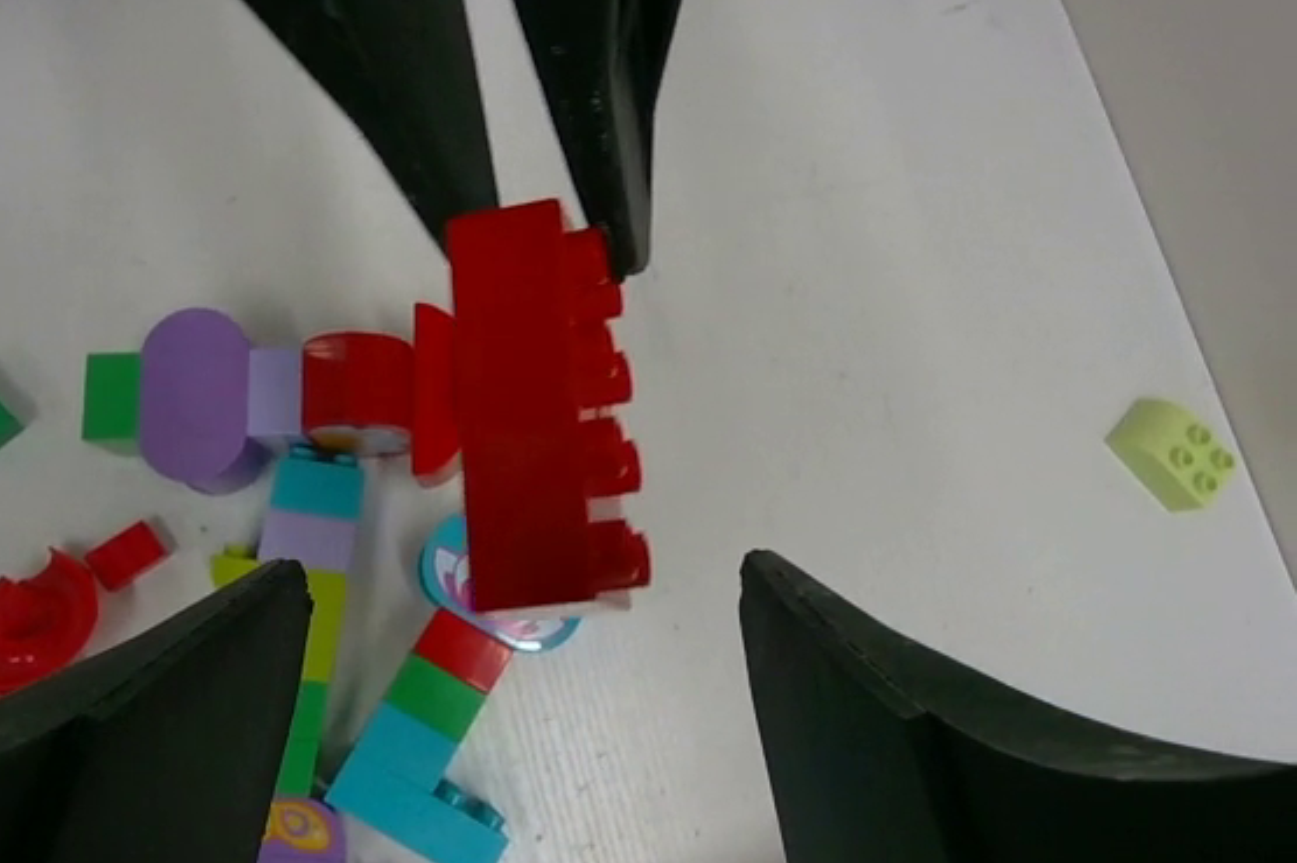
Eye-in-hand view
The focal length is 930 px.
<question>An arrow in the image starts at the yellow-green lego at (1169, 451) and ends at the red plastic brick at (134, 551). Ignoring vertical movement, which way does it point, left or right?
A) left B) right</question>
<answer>A</answer>
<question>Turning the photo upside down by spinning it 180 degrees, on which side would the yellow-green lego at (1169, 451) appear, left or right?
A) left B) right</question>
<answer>A</answer>
